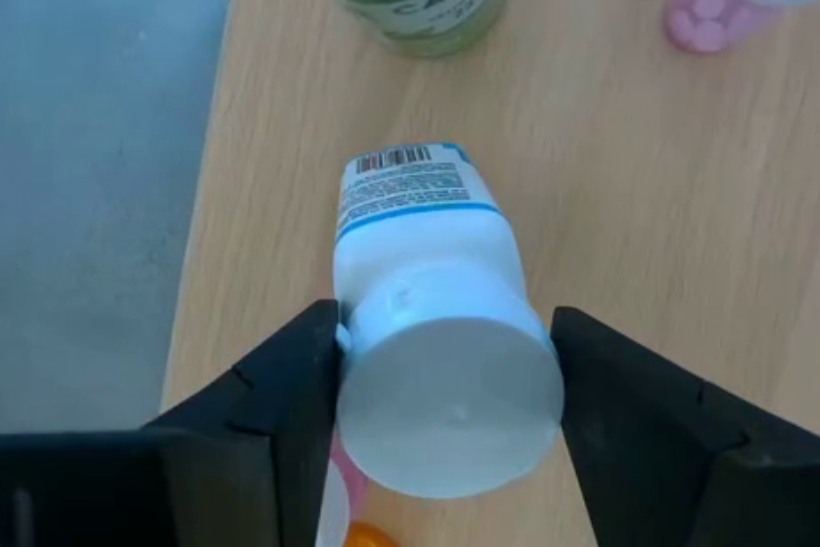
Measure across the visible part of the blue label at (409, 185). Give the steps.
True size ≈ 3.2 cm
Edges: (340, 198), (476, 174)
Size in pixels = √((476 - 340)² + (198 - 174)²) = 138 px
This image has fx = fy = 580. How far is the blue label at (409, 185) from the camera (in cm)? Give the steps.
Depth = focal length × true size / size in pixels = 580 × 3.2 / 138 = 13.4 cm
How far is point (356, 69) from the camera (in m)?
0.190
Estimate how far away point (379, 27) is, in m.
0.153
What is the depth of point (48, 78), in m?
1.281
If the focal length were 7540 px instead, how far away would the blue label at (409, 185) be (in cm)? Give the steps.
Depth = focal length × true size / size in pixels = 7540 × 3.2 / 138 = 174.8 cm
